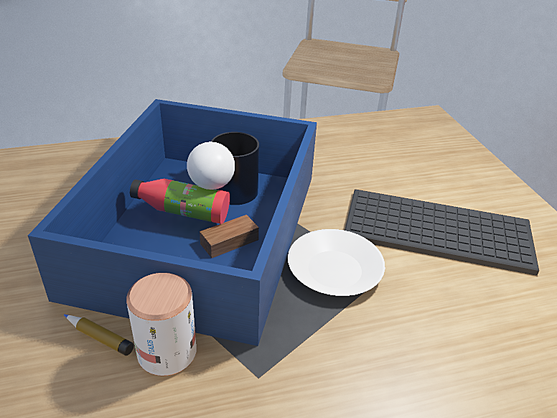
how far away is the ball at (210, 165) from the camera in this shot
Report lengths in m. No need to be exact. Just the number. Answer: 0.79
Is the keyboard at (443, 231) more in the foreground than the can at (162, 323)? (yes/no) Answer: No.
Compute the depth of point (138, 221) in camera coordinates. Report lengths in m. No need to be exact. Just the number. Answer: 0.88
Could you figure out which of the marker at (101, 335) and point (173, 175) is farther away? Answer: point (173, 175)
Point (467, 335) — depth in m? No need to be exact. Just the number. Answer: 0.72
